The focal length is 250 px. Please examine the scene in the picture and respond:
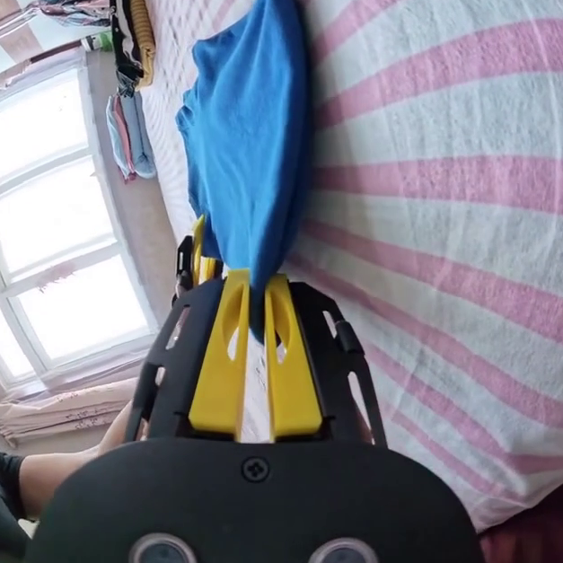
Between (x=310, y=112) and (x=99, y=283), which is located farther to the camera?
(x=99, y=283)

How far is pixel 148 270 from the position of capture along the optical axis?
6.670 ft

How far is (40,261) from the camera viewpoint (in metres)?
1.711

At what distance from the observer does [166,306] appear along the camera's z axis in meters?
2.171

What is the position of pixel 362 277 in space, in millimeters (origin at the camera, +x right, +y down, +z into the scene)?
(49, -3, 149)

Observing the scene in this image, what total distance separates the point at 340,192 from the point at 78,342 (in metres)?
2.990

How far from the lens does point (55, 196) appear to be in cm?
160.0

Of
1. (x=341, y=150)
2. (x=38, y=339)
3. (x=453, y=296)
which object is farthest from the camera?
(x=38, y=339)

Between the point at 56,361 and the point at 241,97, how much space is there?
313.0 cm

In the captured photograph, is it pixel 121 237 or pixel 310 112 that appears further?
pixel 121 237

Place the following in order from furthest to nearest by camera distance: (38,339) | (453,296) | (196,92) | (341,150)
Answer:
(38,339) → (196,92) → (341,150) → (453,296)

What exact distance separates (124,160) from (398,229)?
1.733 metres

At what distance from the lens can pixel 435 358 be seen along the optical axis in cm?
11.1

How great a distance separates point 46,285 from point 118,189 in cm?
121.1

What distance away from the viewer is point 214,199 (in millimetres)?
345

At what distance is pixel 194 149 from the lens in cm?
36.0

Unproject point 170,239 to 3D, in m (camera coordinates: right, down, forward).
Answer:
(-0.961, -0.367, 2.031)

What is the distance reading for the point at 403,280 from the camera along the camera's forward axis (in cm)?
11.9

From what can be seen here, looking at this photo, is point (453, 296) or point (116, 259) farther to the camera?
point (116, 259)

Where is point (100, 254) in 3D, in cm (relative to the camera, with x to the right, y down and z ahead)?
(-168.4, -24.9, 196.5)

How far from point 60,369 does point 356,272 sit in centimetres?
303.0

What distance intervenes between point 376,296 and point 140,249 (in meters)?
2.229

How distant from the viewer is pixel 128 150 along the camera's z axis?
1268 millimetres
